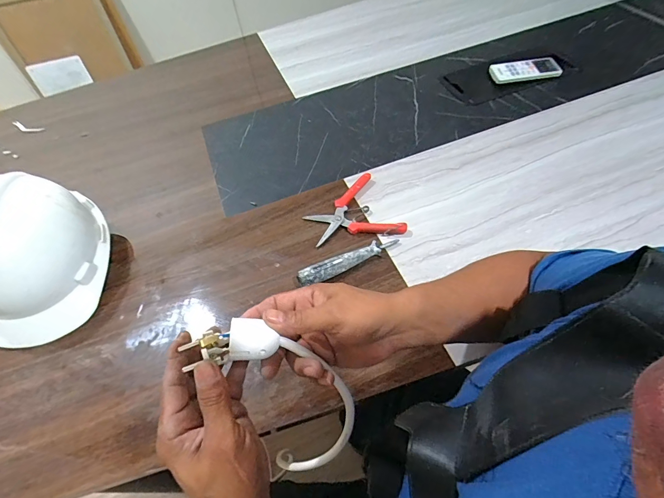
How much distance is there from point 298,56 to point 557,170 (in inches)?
27.72

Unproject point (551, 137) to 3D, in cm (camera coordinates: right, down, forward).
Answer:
(42.3, -21.4, 67.4)

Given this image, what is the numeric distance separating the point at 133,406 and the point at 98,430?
0.045 metres

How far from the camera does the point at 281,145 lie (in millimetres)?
745

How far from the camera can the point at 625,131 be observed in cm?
66.2

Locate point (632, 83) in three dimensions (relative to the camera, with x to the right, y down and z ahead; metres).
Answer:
(0.623, -0.343, 0.727)

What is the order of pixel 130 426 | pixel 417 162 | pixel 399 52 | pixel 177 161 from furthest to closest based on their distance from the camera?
pixel 399 52
pixel 177 161
pixel 417 162
pixel 130 426

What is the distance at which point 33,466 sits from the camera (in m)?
0.425

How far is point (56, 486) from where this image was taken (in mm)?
409

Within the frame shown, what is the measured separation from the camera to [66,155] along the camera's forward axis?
2.597ft

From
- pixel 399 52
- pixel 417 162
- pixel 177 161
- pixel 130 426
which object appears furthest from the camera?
pixel 399 52

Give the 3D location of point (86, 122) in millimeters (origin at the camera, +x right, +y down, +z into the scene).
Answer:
(-601, -309, 859)

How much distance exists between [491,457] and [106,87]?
1.126 meters

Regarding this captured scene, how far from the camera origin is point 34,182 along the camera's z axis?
0.520m

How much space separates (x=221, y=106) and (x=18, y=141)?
481mm

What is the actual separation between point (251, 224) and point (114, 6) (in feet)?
7.354

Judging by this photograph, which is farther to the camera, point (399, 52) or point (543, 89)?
point (399, 52)

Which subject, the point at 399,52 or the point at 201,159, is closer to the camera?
the point at 201,159

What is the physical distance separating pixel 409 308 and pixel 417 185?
367mm

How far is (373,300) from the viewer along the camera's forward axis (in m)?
0.315

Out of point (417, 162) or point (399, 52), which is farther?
point (399, 52)

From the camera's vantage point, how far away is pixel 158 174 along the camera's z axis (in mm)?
723

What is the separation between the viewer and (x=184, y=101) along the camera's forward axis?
0.885 meters
